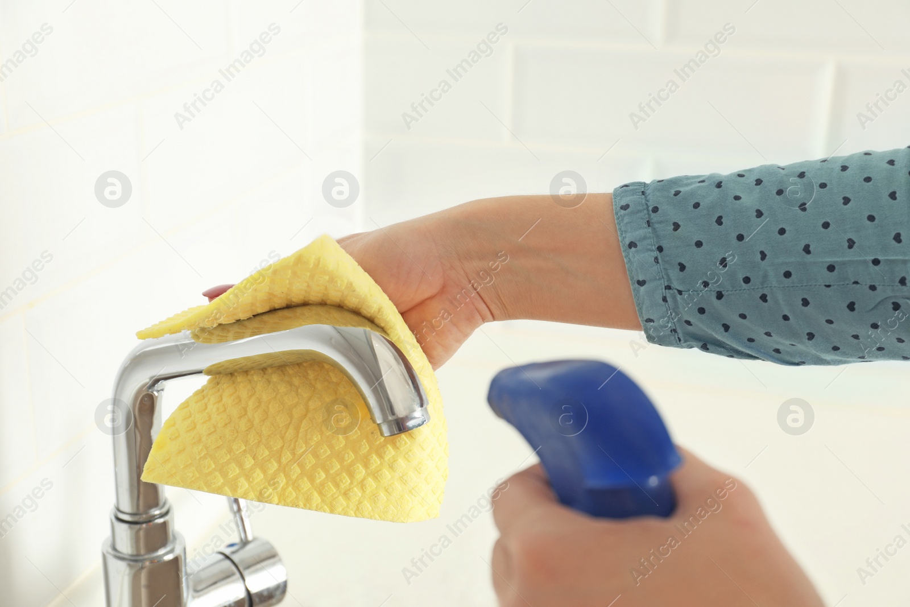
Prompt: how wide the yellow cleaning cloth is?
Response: 159 mm

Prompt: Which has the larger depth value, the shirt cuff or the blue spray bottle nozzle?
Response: the shirt cuff

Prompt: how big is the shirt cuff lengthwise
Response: 101 mm

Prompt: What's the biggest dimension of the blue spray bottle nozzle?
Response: 95 mm

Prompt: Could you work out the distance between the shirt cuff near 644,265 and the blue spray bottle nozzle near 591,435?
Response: 227 mm

